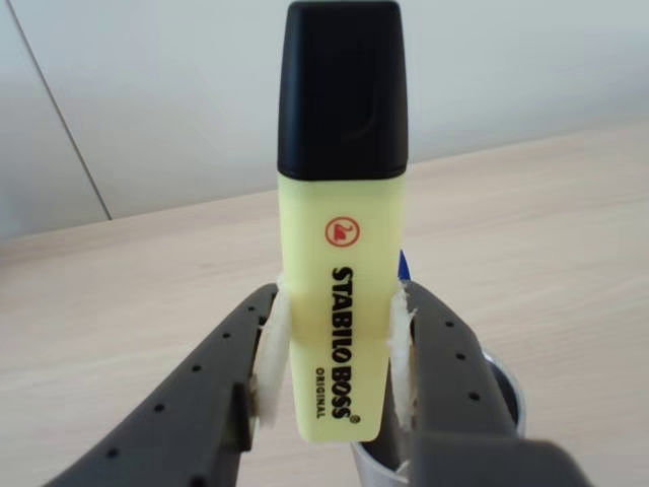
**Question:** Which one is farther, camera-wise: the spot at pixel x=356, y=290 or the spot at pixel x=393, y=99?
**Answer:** the spot at pixel x=356, y=290

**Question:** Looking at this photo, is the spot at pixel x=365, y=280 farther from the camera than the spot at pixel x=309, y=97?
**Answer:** yep

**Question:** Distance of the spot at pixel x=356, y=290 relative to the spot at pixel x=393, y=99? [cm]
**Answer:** 5.3 centimetres

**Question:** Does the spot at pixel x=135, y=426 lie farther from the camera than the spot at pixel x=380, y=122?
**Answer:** nope

